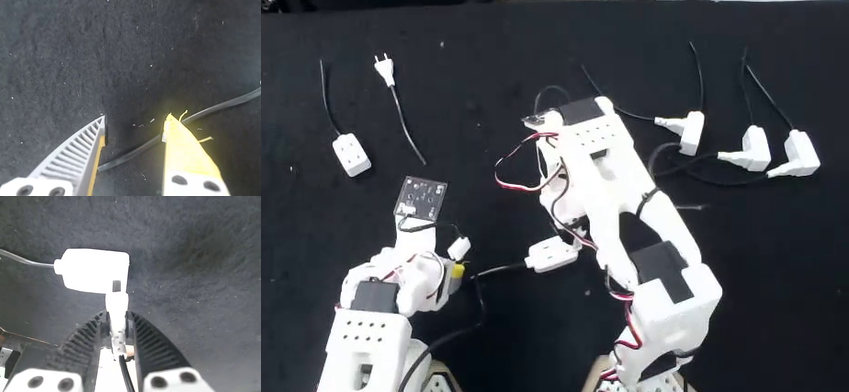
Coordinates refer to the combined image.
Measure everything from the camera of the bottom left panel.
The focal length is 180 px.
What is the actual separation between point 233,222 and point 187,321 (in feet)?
0.353

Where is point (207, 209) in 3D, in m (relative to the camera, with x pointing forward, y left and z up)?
(0.113, -0.048, 0.050)

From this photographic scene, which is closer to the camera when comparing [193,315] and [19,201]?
[19,201]

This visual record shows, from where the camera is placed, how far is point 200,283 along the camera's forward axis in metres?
0.155

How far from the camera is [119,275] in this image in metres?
0.134

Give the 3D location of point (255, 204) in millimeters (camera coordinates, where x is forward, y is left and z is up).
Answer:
(108, -75, 51)

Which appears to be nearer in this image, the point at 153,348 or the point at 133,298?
the point at 153,348

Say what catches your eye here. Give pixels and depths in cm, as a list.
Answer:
- white outlet socket (95, 271): 13.4 cm
- white two-prong plug (117, 303): 12.2 cm

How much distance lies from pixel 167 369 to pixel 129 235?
3.51 inches

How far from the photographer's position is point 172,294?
0.167 metres

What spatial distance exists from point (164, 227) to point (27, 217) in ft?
0.305

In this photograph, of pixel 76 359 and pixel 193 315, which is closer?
pixel 76 359

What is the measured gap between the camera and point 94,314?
19.9 centimetres

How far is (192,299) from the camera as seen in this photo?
16.9 centimetres

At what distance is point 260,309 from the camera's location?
0.170 meters

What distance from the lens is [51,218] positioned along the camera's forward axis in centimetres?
12.6

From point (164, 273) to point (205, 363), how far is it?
0.170 metres

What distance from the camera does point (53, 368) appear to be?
0.266 feet
